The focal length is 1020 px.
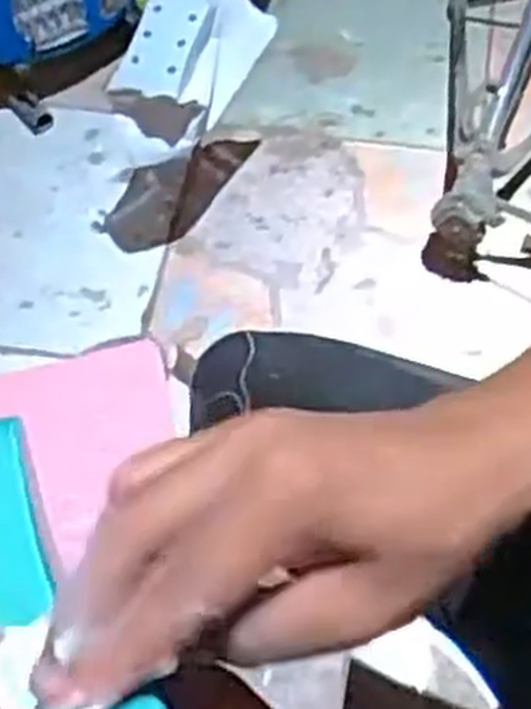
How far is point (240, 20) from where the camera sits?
1.175 metres

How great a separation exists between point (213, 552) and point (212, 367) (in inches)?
17.22

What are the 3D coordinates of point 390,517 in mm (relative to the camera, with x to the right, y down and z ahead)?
(38, 49, 308)

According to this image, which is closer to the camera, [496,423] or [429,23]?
[496,423]

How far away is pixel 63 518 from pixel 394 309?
65.4 centimetres

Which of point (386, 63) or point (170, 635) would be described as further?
point (386, 63)

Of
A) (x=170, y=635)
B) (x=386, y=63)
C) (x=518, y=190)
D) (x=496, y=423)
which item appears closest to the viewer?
(x=170, y=635)

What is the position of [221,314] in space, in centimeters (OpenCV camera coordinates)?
(-5.5, -5.2, 132.7)

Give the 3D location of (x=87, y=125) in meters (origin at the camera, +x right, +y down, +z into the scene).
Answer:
(-0.249, -0.323, 1.442)

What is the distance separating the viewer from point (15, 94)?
1.484 m

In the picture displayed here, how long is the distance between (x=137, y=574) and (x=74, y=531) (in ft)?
1.589

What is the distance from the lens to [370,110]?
4.738 ft

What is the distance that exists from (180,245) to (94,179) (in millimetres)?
164

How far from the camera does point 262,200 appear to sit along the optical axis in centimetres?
137.8

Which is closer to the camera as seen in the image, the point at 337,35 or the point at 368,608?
the point at 368,608

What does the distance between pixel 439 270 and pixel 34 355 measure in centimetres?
52.8

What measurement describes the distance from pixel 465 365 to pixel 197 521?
3.233 ft

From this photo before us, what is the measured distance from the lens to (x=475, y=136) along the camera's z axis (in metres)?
1.260

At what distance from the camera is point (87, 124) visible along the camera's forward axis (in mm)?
1444

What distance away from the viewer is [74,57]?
1461 millimetres

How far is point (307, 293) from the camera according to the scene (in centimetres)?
134.2

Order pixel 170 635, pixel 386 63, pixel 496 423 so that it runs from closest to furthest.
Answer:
pixel 170 635, pixel 496 423, pixel 386 63

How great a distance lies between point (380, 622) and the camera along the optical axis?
30.7cm
